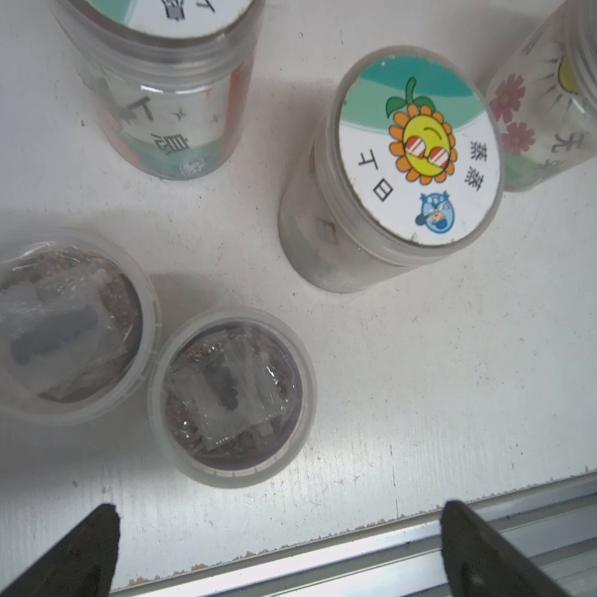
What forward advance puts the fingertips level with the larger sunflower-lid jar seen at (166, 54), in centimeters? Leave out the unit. 7.7
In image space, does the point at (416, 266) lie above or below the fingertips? above
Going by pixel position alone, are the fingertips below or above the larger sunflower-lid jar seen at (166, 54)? below
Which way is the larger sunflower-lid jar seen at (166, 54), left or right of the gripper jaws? left
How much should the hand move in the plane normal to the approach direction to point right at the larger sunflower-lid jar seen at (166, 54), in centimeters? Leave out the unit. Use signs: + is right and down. [-3.3, -11.2]
